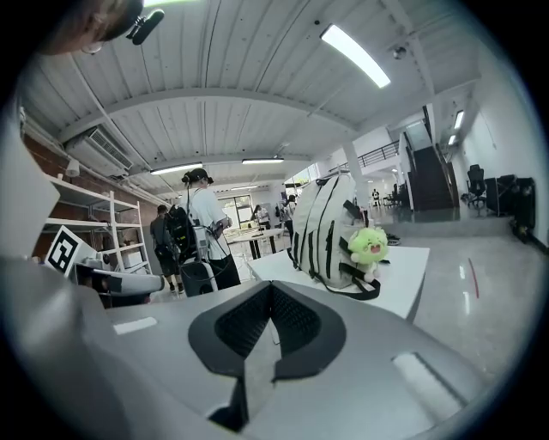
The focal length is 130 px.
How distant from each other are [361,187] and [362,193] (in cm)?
15.4

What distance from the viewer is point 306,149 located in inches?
143.46

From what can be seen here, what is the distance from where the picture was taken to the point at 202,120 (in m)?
1.757

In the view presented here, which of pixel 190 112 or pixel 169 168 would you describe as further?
pixel 169 168

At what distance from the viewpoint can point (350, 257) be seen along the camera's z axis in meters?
0.336

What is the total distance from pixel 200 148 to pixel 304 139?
8.639 ft

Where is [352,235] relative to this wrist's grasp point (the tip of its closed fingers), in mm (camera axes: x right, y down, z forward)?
(241, -2, 239)

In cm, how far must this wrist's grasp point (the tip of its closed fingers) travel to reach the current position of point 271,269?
57.9

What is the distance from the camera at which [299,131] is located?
270.8cm

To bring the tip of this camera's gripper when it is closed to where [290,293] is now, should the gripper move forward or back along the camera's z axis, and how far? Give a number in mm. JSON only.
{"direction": "back", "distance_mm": 21}

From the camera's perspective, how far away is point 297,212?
1.979 ft

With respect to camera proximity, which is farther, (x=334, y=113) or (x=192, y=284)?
(x=334, y=113)

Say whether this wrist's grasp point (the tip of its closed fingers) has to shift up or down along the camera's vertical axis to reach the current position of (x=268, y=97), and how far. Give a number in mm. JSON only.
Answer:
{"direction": "up", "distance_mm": 1877}

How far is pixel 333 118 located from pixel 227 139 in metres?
2.316

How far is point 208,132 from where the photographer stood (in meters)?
2.122

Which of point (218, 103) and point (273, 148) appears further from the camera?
point (273, 148)

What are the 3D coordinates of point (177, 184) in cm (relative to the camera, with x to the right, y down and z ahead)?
(-332.2, -116.3, 380.6)

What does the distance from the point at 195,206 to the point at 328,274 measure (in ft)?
3.027

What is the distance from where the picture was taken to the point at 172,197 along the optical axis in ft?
13.741

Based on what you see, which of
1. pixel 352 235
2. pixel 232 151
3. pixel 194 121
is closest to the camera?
pixel 352 235

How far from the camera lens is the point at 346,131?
109.51 inches

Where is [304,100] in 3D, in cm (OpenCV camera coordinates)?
(55.8, -205.6, 175.8)

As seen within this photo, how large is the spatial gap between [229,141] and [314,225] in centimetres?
299.7

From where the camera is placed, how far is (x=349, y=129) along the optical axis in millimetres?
2476

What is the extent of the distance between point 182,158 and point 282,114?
2.530 m

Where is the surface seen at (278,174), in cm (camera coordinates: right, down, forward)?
(20.4, -164.3, 478.7)

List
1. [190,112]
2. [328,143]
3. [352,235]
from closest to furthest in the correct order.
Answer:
[352,235] → [190,112] → [328,143]
